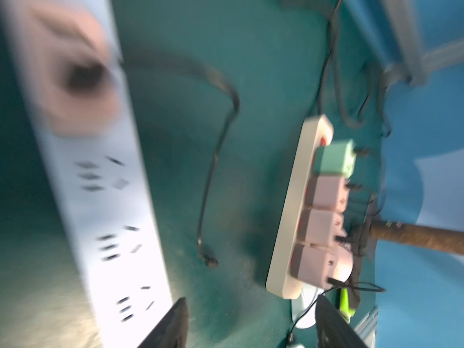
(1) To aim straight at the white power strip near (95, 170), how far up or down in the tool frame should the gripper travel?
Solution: It's 1.8 inches up.
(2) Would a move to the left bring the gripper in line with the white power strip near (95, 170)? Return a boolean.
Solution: True
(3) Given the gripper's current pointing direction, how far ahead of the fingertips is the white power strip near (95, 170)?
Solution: The white power strip near (95, 170) is 1.8 inches ahead.
